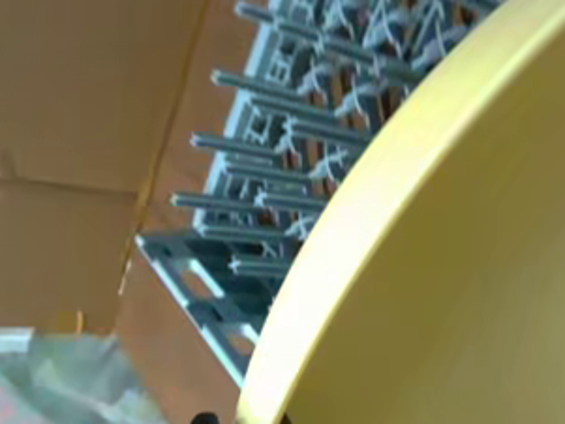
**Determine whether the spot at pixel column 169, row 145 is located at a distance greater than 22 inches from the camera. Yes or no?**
Yes.

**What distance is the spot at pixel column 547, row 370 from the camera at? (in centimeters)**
13

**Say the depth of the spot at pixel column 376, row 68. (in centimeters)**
42

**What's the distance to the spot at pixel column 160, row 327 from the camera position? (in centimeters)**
70

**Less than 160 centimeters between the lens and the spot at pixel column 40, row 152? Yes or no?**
Yes.

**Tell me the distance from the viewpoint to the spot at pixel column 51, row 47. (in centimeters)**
62

